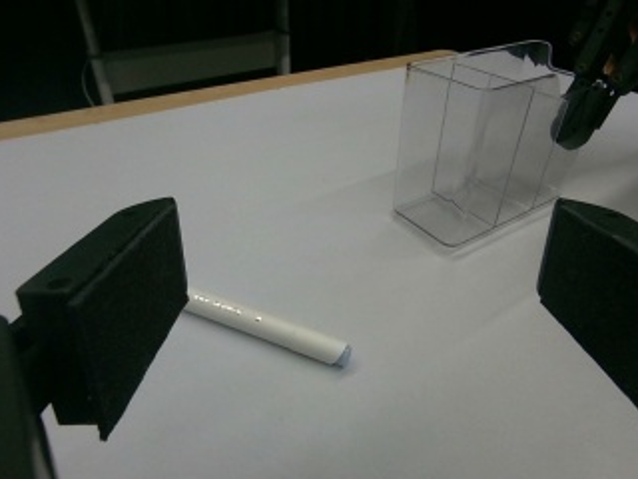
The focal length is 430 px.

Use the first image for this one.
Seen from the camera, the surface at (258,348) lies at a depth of 22.3 centimetres.
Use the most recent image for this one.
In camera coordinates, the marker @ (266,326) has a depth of 22.1 centimetres.
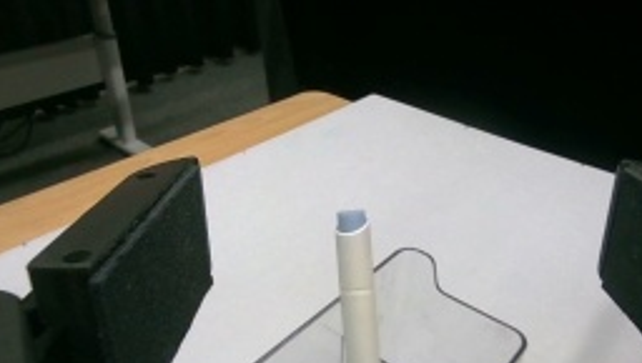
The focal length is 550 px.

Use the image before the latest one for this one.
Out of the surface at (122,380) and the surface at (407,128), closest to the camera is the surface at (122,380).
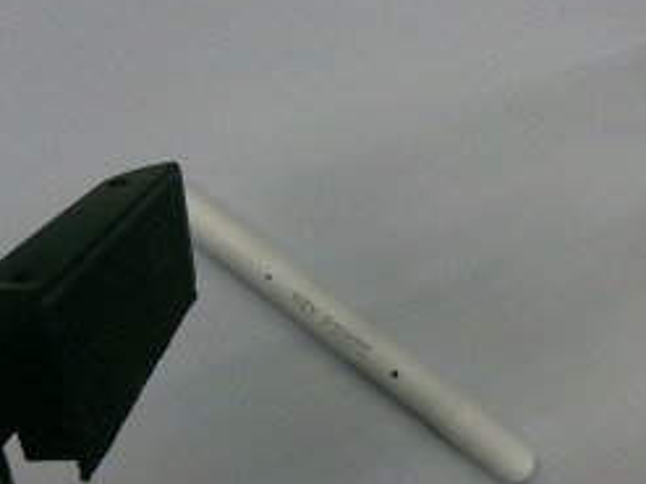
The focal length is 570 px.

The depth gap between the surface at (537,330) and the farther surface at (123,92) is 3.8 centimetres.
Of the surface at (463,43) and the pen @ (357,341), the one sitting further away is the surface at (463,43).
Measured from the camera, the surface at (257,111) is 21.5 centimetres away.
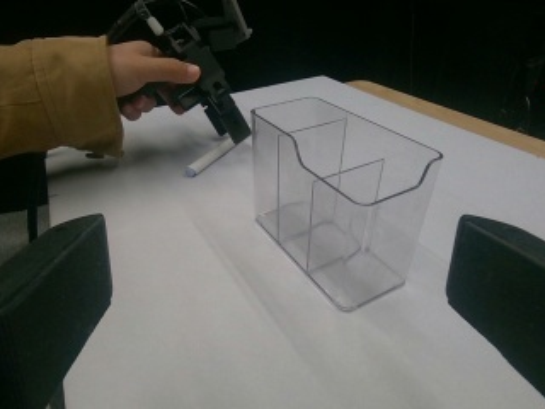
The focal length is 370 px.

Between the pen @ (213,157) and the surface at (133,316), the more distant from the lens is the pen @ (213,157).
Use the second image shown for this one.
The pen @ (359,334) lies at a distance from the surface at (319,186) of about 27.9 centimetres.
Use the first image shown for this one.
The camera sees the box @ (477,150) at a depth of 23.3 centimetres.
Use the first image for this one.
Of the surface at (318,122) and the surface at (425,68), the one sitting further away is the surface at (318,122).
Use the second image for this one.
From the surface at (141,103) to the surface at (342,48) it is 129.1 centimetres.
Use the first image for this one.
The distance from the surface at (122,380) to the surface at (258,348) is 15.0 centimetres.
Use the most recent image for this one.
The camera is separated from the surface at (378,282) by 25.1 centimetres.
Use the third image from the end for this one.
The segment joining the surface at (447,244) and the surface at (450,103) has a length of 71.9 centimetres.
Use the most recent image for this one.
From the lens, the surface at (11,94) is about 30.8 centimetres away.
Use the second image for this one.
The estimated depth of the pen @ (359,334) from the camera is 19.8 centimetres.
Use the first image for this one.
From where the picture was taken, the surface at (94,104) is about 170.4 centimetres away.
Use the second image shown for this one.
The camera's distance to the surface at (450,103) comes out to 107.1 centimetres.
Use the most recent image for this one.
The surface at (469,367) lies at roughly 22.3 centimetres from the camera.
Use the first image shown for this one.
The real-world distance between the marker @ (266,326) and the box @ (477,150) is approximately 14.7 centimetres.
